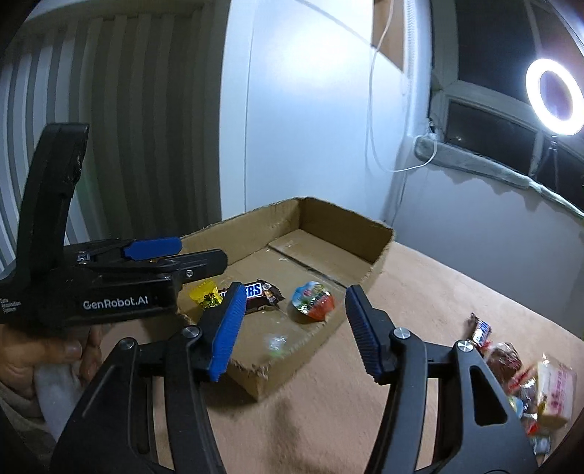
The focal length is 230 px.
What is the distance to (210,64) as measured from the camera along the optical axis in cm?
19.0

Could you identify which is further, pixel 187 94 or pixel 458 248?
pixel 458 248

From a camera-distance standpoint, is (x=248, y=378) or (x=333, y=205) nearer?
(x=248, y=378)

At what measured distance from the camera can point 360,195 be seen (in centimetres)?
55.4

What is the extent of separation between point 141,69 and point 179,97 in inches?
3.19

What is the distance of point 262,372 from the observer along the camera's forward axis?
4.52 inches

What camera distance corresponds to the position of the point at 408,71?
0.534 m

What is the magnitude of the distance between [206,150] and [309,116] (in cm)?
17.1

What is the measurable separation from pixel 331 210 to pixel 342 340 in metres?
0.198

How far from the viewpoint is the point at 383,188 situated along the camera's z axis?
65.9cm

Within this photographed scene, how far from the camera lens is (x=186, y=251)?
0.235 m

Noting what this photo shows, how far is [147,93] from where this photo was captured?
0.229 metres

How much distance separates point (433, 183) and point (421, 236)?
0.195 meters

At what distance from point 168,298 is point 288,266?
0.213m

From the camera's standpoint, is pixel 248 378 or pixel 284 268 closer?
pixel 248 378

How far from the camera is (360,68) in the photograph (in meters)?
0.354

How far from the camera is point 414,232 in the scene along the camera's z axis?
0.731 metres

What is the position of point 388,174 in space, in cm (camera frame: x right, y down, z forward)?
(30.4, -19.5, 65.2)

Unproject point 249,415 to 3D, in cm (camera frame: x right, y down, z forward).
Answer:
(-3.2, 13.7, 13.3)

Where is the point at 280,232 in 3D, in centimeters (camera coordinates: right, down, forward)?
(-1.8, -0.8, 35.5)

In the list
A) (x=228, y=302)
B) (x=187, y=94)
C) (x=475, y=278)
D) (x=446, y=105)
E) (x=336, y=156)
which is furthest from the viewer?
(x=446, y=105)

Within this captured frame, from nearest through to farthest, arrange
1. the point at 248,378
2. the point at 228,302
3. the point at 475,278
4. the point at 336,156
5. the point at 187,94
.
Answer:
1. the point at 228,302
2. the point at 248,378
3. the point at 187,94
4. the point at 336,156
5. the point at 475,278

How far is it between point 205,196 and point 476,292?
429 millimetres
